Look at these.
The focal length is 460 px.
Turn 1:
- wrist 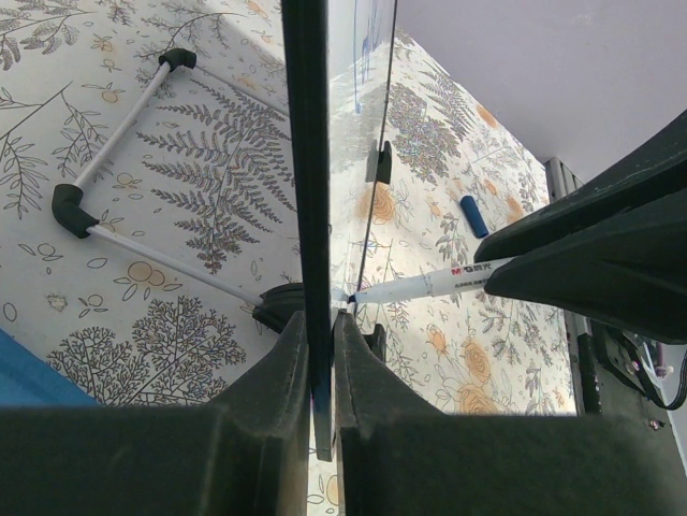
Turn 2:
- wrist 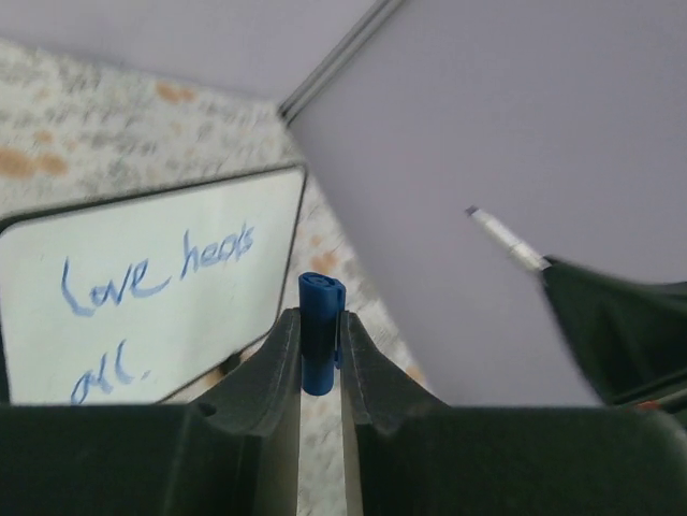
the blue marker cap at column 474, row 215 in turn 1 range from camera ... 17 inches
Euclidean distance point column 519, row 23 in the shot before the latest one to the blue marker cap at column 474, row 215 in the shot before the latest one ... 15 inches
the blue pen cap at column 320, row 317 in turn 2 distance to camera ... 6 inches
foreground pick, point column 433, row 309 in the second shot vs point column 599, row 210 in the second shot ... Point column 599, row 210 in the second shot
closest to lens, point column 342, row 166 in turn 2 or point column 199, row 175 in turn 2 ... Point column 199, row 175 in turn 2
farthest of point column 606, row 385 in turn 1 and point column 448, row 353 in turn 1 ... Point column 606, row 385 in turn 1
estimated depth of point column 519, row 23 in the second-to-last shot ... 25 inches
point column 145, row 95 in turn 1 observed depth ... 10 inches
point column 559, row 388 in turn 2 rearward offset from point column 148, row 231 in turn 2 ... 16 inches
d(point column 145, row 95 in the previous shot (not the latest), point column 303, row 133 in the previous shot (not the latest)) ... 9 inches
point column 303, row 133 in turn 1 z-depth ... 3 inches
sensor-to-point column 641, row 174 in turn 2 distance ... 25 inches
